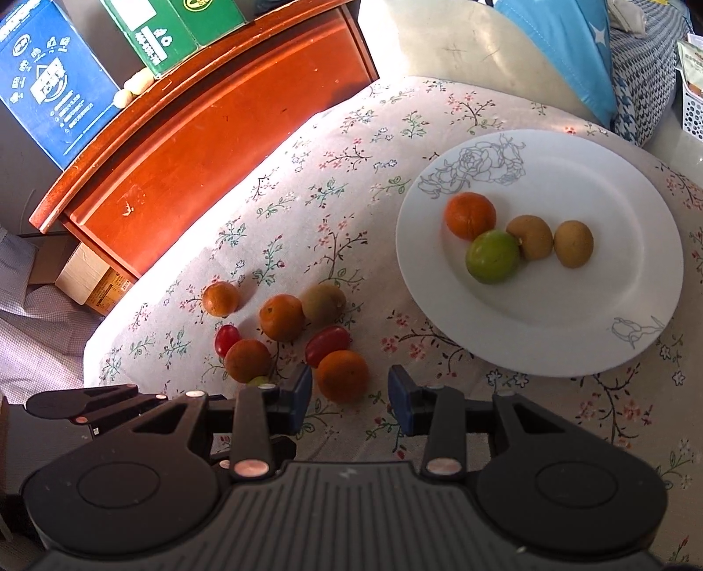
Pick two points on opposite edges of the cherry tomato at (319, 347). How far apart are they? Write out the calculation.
Actual size ≈ 3.1 cm
Edges: (304, 357), (347, 332)
Size in pixels = √((347 - 304)² + (357 - 332)²) = 50 px
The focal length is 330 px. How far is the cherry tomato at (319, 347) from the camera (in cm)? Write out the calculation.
Depth = focal length × actual size / size in pixels = 330 × 3.1 / 50 = 20.5 cm
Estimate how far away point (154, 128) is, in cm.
28.7
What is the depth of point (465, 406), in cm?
8.6
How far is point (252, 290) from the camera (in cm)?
26.9
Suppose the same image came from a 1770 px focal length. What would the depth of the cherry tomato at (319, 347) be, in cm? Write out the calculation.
Depth = focal length × actual size / size in pixels = 1770 × 3.1 / 50 = 109.7 cm
